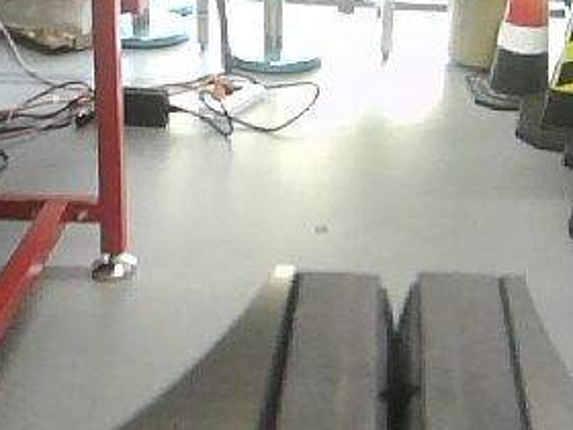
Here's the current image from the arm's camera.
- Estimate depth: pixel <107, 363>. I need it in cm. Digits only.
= 161.9
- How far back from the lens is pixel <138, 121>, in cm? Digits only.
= 245.9
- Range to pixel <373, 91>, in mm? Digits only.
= 2711
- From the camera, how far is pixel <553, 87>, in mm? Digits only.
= 2385
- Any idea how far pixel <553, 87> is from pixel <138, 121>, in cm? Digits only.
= 100.8
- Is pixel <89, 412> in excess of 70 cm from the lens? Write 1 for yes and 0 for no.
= 1
